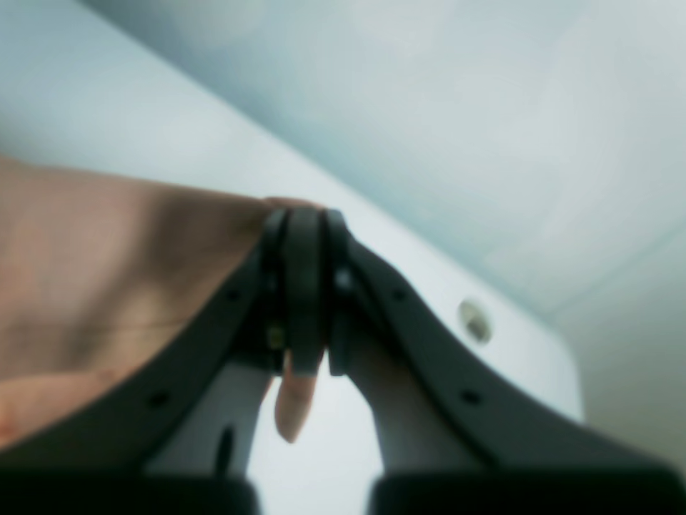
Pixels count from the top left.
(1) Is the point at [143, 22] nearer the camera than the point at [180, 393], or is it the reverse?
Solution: the point at [180, 393]
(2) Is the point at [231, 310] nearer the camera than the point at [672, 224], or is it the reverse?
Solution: the point at [231, 310]
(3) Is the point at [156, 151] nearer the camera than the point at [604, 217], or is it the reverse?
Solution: the point at [156, 151]
